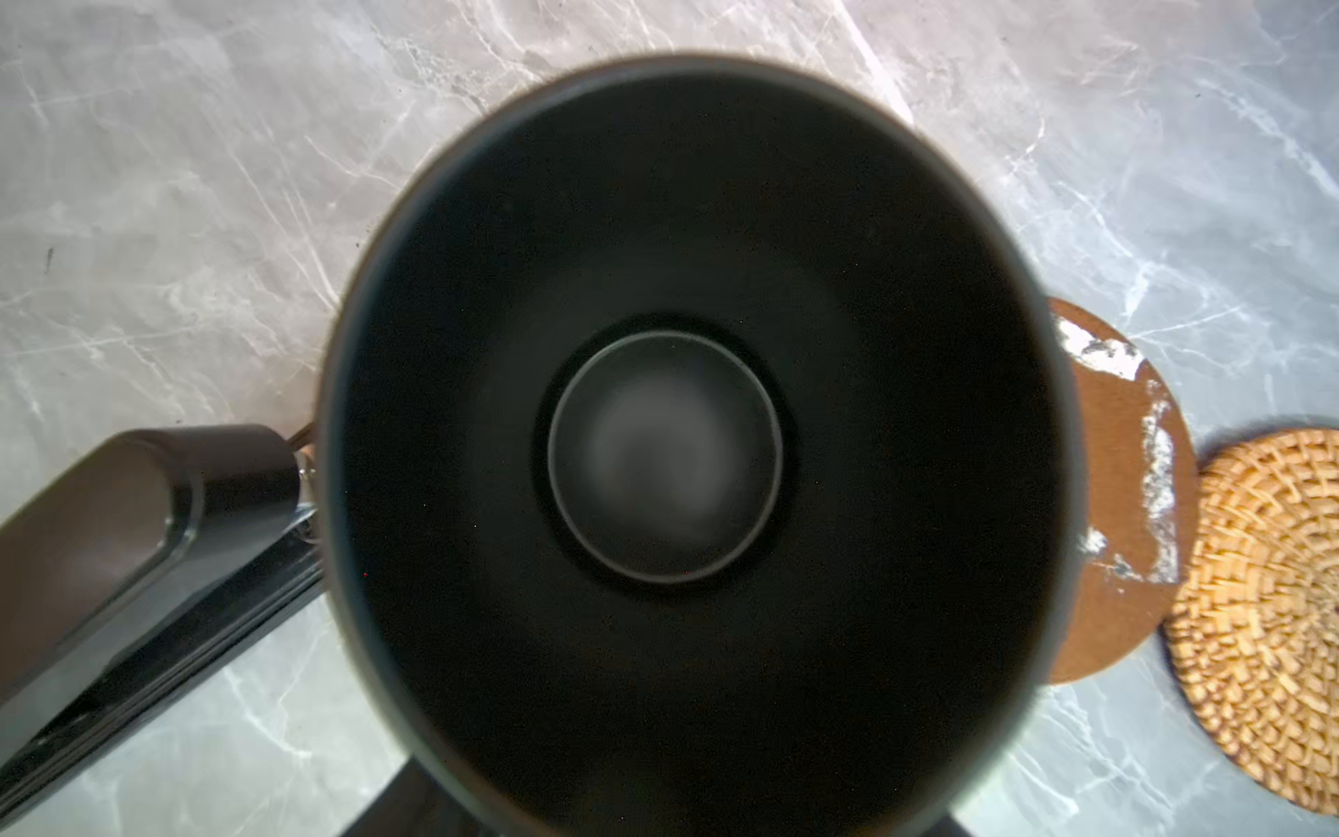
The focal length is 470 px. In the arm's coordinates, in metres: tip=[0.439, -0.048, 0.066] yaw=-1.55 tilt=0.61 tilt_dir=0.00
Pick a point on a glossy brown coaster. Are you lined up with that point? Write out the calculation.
Glossy brown coaster: at (1137, 437)
Where the gripper would land if lowered vertically: (645, 610)
Gap right in the image ≈ 0.146 m
Gap up in the image ≈ 0.049 m
Image right, in the arm's axes = (cos(yaw), sin(yaw)) = (cos(-1.55), sin(-1.55)) = (0.021, -1.000)
Image up, in the arm's axes = (-sin(yaw), cos(yaw)) = (1.000, 0.021)
Move = gap right · image right + gap up · image up = 0.146 · (0.021, -1.000) + 0.049 · (1.000, 0.021) = (0.052, -0.145) m
Goal = tip + move = (0.439, -0.048) + (0.052, -0.145) = (0.491, -0.193) m
Distance to move = √(0.052² + (-0.145)²) = 0.154 m
Lined up (within 0.02 m)? 0.154 ≥ 0.02, so no
